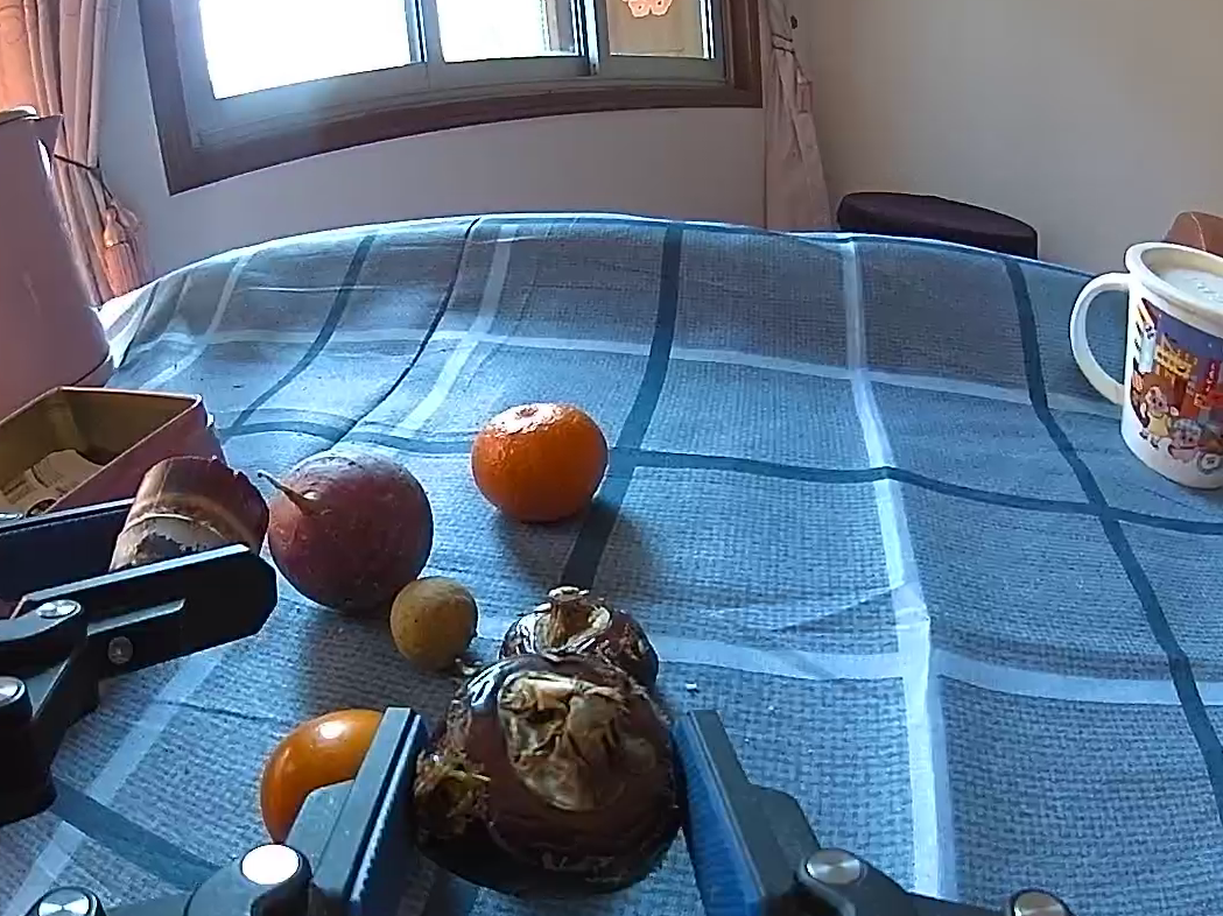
<question>Which is physically smaller: the mandarin seen at [540, 458], or the small brown husked fruit seen at [436, 615]?</question>
<answer>small brown husked fruit</answer>
<question>Given the mandarin seen at [540, 458], is the small brown husked fruit seen at [436, 615] down or up from it in the picture?</question>
<answer>down</answer>
